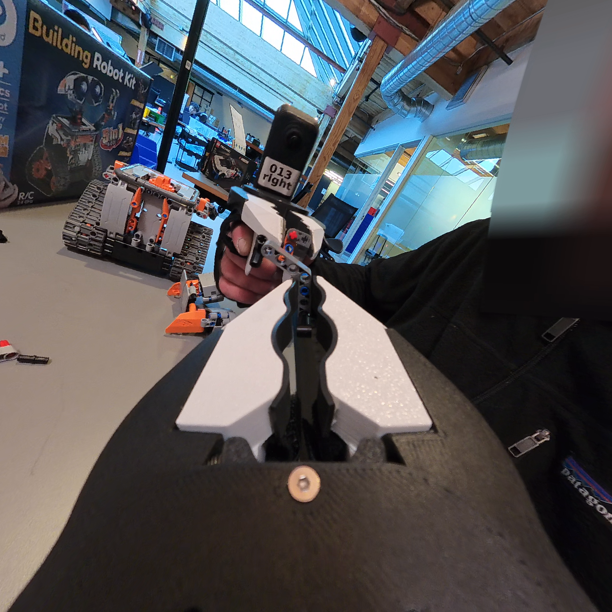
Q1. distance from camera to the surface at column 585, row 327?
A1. ~0.237 metres

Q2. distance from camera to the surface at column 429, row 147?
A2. ~3.875 metres

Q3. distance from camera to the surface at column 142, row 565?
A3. ~0.040 metres

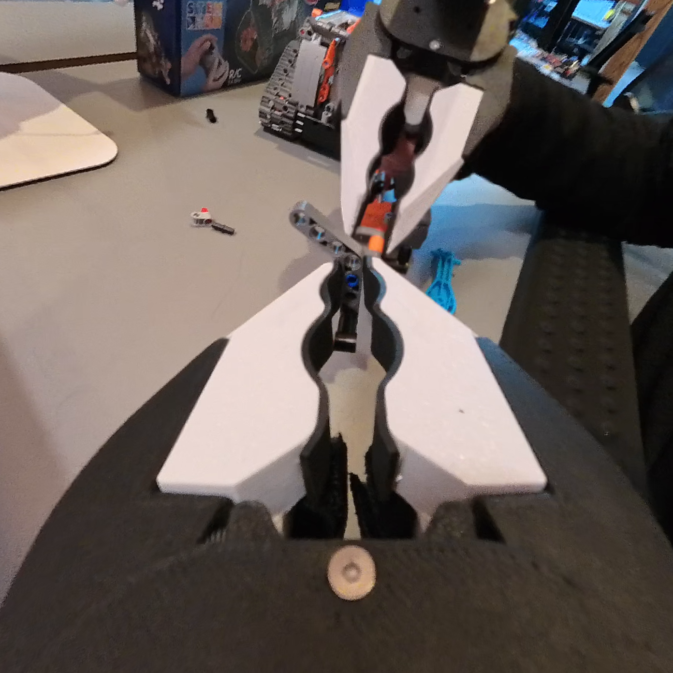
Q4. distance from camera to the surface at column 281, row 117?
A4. ~0.386 metres

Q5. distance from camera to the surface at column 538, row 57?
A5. ~1.747 metres

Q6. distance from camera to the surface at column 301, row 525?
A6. ~0.183 metres

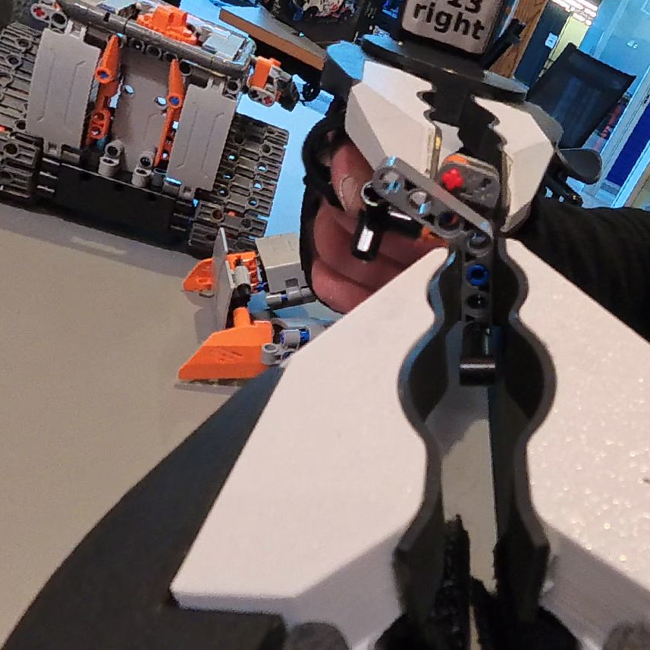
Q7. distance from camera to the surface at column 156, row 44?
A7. ~0.333 metres

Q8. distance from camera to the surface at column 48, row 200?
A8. ~0.383 metres

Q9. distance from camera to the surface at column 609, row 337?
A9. ~0.092 metres

